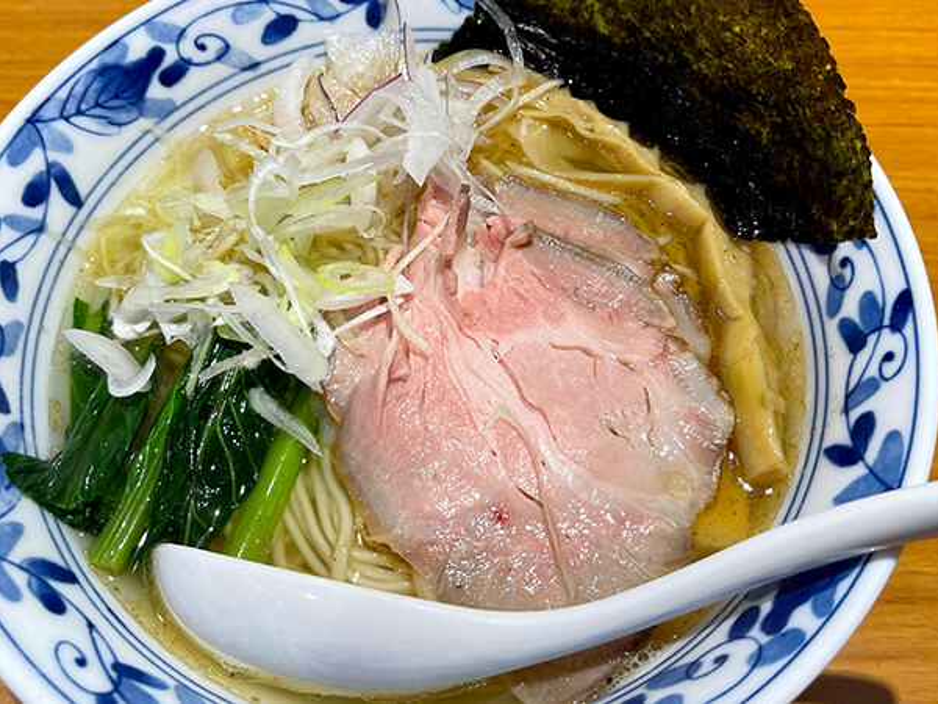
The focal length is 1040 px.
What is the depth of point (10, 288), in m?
0.206
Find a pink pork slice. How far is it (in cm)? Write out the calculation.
Position in the image: (532, 405)
Edge pixels: (522, 183), (538, 606)
Size in the image = √((538 − 522)² + (606 − 183)²) = 423 px
True size ≈ 8.5 cm
Depth = focal length × true size ÷ size in the image = 1040 × 8.5 ÷ 423 = 20.9 cm
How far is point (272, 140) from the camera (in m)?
0.221
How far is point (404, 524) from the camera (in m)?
0.204
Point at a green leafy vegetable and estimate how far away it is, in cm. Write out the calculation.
Position in the image: (164, 457)
Edge pixels: (46, 507), (289, 379)
Size in the image = √((289 − 46)² + (507 − 379)²) = 275 px
True size ≈ 5.5 cm
Depth = focal length × true size ÷ size in the image = 1040 × 5.5 ÷ 275 = 20.8 cm
